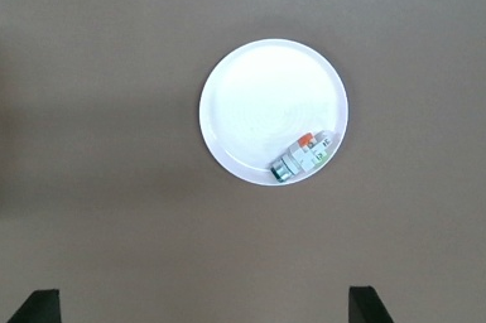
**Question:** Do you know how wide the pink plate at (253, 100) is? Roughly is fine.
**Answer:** 19 centimeters.

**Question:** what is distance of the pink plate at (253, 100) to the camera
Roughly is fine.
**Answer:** 62 centimeters.

